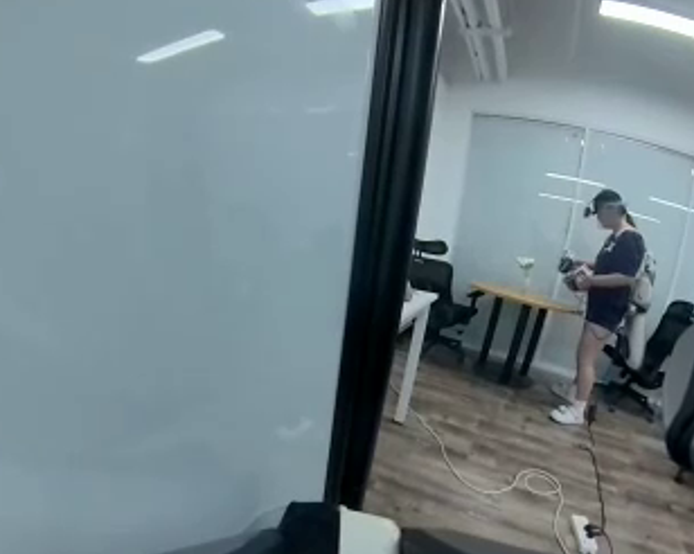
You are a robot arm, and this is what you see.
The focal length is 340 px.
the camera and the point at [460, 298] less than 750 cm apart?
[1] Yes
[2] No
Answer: [1]
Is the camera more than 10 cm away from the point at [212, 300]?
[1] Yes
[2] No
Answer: [2]
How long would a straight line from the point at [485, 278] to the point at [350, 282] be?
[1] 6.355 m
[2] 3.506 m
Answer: [2]
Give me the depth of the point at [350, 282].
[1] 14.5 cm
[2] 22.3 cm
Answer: [1]
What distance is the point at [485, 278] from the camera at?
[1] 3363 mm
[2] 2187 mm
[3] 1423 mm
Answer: [1]
